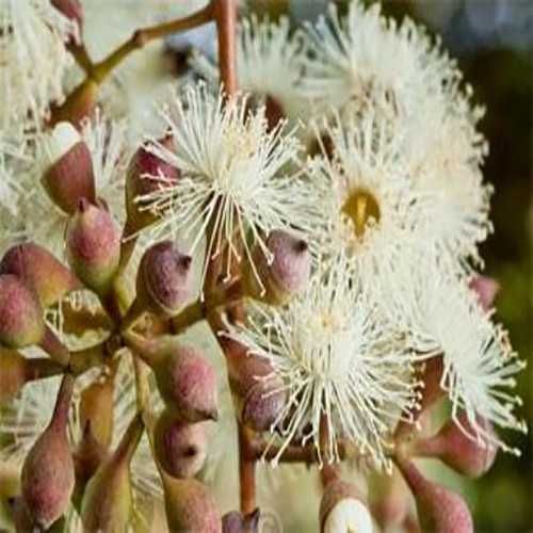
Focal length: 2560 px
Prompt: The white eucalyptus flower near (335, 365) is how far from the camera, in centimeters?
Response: 29.9 cm

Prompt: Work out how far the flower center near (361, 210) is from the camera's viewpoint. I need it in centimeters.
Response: 32.4 cm

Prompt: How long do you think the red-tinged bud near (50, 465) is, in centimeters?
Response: 1.7 cm

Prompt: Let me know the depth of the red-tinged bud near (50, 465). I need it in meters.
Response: 0.282 m

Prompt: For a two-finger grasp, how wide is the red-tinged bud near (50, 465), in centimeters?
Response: 0.6 cm

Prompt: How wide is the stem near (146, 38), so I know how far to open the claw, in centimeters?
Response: 0.2 cm

